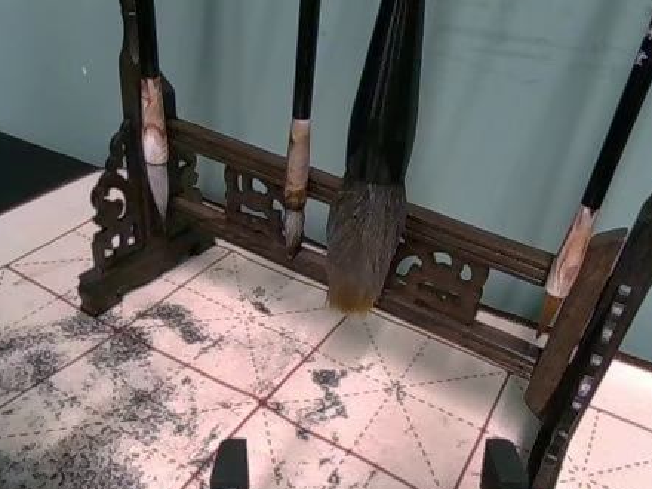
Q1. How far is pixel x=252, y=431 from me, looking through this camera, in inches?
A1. 10.8 inches

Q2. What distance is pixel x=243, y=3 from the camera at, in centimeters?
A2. 37.3 centimeters

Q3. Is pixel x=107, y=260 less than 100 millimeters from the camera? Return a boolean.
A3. false

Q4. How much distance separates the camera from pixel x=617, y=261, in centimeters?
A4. 20.8 centimeters

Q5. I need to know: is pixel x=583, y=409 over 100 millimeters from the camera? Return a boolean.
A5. true

